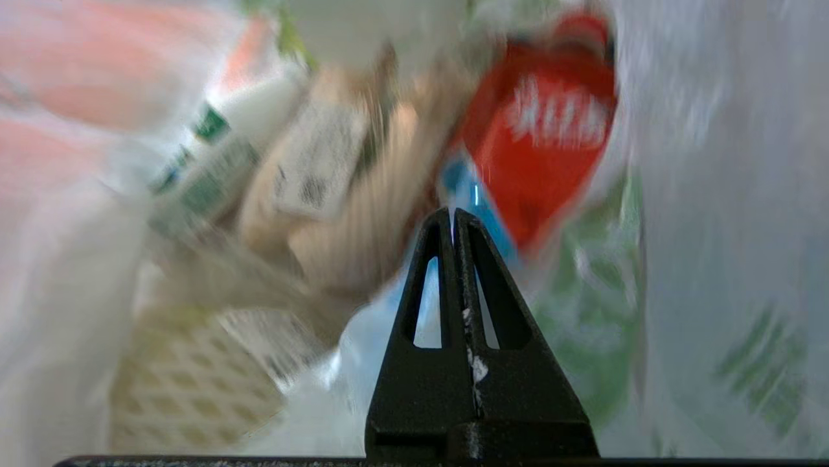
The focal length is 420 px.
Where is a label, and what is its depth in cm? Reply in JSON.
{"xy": [326, 137], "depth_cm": 22.4}
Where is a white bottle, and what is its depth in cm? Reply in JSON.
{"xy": [199, 183], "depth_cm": 22.6}
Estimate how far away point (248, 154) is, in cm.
23.8
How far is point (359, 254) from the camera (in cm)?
21.2
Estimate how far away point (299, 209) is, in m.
0.21
